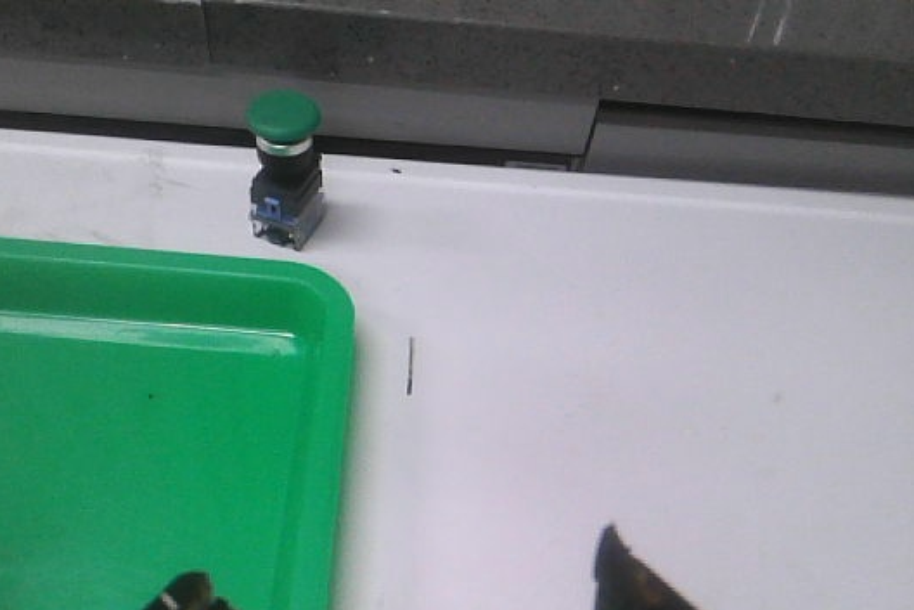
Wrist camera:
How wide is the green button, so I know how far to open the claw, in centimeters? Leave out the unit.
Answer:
3.6
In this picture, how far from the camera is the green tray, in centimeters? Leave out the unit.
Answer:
39.2
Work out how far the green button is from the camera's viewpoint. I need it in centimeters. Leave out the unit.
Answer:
42.5
